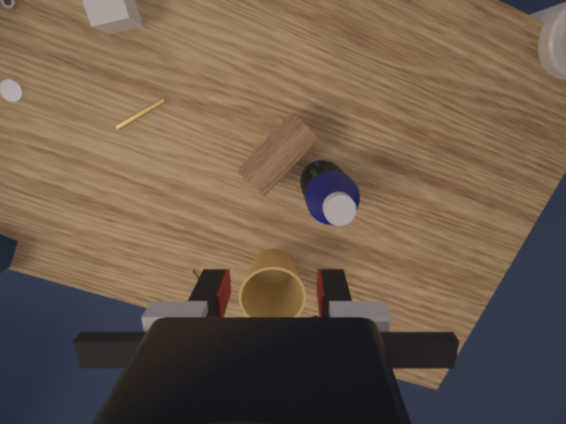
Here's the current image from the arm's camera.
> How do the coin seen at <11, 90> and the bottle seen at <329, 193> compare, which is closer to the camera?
the bottle
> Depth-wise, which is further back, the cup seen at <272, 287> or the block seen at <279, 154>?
the cup
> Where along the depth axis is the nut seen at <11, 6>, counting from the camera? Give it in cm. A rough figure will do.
39 cm
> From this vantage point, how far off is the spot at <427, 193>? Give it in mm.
465 mm
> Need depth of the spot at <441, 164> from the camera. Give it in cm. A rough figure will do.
45 cm
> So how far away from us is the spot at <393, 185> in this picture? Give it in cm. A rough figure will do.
46 cm
